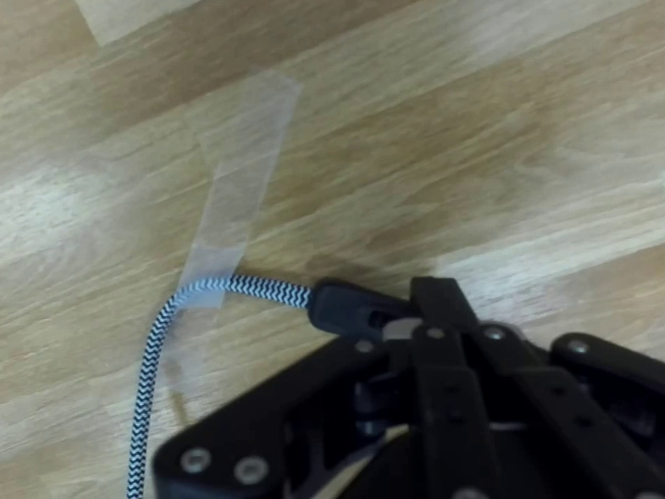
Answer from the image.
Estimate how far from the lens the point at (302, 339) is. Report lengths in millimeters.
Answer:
About 192 mm
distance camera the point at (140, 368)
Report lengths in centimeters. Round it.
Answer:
About 20 cm
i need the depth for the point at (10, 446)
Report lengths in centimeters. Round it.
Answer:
About 22 cm
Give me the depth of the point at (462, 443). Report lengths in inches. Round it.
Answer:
About 3 in
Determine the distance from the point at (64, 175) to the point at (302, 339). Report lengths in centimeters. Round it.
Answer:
About 10 cm
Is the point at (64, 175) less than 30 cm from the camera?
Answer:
Yes
